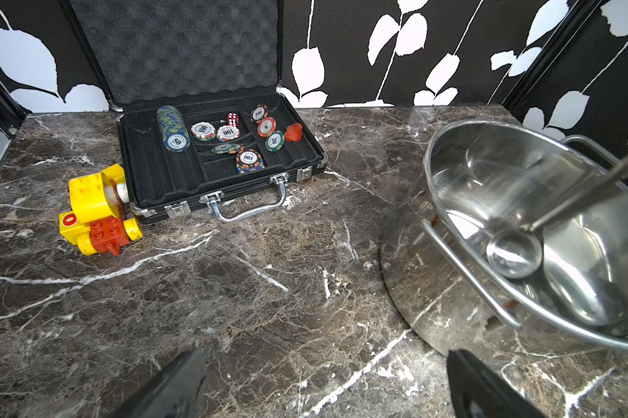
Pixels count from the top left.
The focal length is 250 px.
<question>The thin handle at (504, 314), relative to the gripper: left side or right side?</question>
<answer>Right, as far as I can tell.</answer>
<question>Would you say the pot at (606, 291) is left or right of the gripper?</question>
<answer>Right!</answer>
<question>Still short of the pot at (606, 291) after the jaws advance 10 in straight ahead? Yes or no?</question>
<answer>no</answer>
<question>Along the approach direction, how far is the thin handle at (504, 314) past the fingertips (inches)?</question>
<answer>I'd say 3.3 in.</answer>
